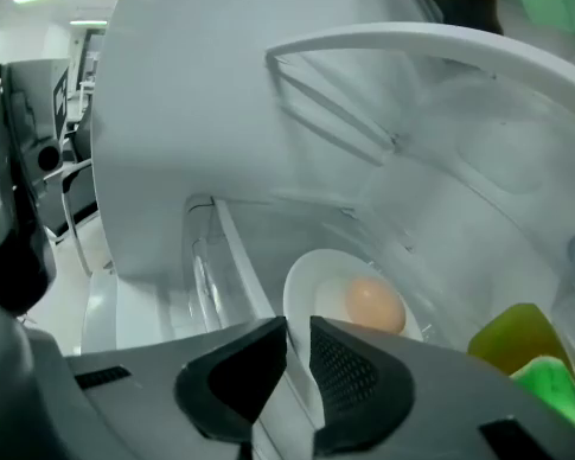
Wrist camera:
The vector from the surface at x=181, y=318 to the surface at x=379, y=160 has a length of 410 mm.
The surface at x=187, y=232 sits 193 mm from the camera.
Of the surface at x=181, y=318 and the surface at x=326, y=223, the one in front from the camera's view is the surface at x=181, y=318.
